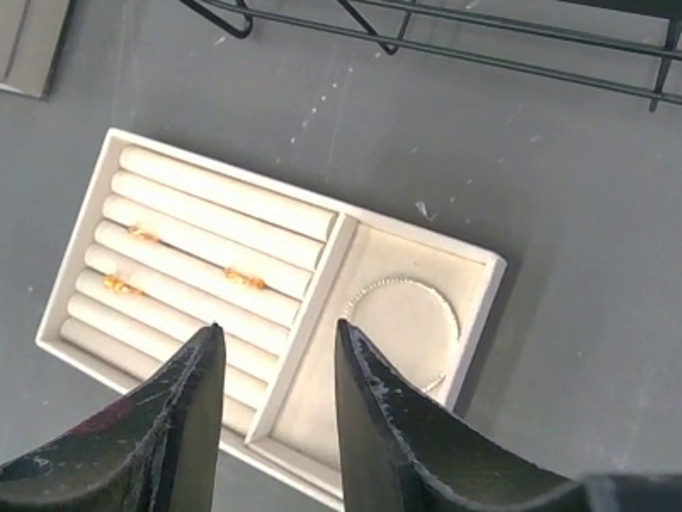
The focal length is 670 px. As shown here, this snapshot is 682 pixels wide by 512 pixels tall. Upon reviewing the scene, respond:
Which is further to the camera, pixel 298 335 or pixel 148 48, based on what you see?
pixel 148 48

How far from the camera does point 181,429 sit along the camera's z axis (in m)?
0.089

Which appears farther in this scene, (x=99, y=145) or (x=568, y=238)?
(x=99, y=145)

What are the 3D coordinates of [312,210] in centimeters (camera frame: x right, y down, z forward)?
(-1.5, -2.3, 33.8)

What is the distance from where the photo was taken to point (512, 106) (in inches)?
12.83

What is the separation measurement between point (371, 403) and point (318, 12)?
0.310 m

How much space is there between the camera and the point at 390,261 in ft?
1.090

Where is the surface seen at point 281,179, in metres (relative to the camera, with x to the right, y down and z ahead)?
(-0.033, -0.042, 0.364)

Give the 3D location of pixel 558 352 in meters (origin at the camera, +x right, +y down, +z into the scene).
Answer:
(0.097, 0.044, 0.307)

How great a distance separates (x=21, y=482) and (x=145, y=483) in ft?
0.041

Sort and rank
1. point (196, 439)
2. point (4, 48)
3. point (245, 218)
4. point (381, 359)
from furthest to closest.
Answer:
point (4, 48), point (245, 218), point (381, 359), point (196, 439)

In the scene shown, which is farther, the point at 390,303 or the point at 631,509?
the point at 390,303

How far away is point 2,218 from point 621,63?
14.96 inches

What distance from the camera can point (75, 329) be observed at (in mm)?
379

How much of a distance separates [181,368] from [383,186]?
0.792ft

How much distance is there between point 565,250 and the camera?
1.019 feet

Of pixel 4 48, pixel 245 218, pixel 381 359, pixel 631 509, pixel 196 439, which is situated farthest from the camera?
pixel 4 48

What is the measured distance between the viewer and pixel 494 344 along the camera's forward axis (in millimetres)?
316

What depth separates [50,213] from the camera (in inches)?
16.45

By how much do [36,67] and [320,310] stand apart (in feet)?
0.816

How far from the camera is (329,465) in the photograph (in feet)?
1.083

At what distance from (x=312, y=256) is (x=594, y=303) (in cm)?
13.3

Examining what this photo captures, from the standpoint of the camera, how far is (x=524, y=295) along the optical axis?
12.38 inches
